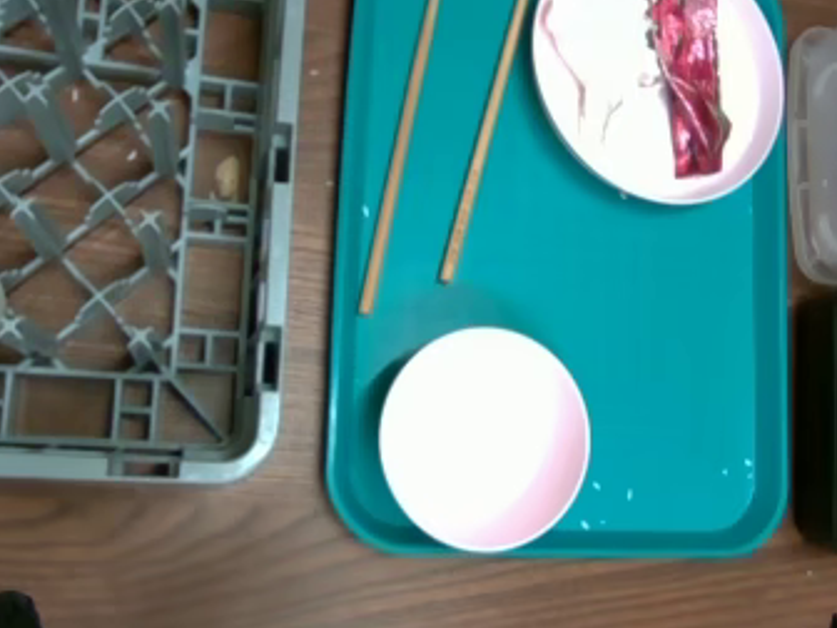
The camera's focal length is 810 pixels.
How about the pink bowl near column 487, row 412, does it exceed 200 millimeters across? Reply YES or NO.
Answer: NO
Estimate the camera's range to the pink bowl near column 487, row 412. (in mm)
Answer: approximately 464 millimeters
